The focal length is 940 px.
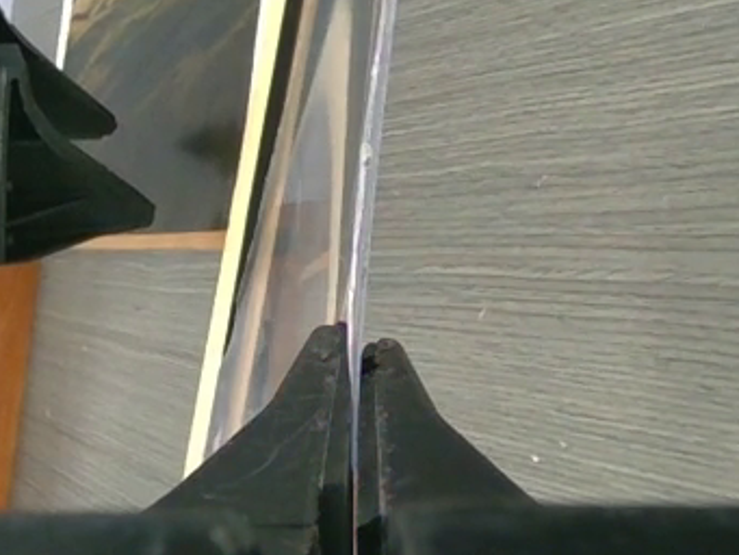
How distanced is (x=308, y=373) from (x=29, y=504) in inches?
22.17

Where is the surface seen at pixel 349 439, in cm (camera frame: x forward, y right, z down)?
(10.0, -0.2, 1.7)

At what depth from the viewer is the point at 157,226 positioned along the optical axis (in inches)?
20.18

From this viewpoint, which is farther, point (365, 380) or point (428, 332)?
point (428, 332)

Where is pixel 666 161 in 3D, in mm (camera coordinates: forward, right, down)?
(258, 82, -32)

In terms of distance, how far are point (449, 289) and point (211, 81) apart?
0.22 meters

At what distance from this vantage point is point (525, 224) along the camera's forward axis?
0.30 meters

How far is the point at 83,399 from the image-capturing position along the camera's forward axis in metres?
0.57

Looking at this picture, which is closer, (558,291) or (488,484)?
(488,484)

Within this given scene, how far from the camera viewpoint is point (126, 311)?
537mm

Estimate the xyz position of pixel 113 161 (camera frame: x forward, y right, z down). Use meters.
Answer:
(0.573, -0.156, -0.071)

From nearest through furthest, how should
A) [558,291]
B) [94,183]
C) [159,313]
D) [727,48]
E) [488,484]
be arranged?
[488,484]
[727,48]
[558,291]
[94,183]
[159,313]

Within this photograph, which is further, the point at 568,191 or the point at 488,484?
the point at 568,191

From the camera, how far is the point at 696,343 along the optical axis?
0.803ft

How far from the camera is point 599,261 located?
272 millimetres

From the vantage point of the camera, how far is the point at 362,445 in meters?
0.10

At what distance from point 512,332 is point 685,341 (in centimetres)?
6.3

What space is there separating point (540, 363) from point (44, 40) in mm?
566

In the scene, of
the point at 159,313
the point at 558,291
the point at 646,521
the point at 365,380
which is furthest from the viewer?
the point at 159,313

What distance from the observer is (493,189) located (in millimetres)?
311

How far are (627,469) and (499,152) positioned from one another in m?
0.11

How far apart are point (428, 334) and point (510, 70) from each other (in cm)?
9.4

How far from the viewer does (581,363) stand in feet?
0.90
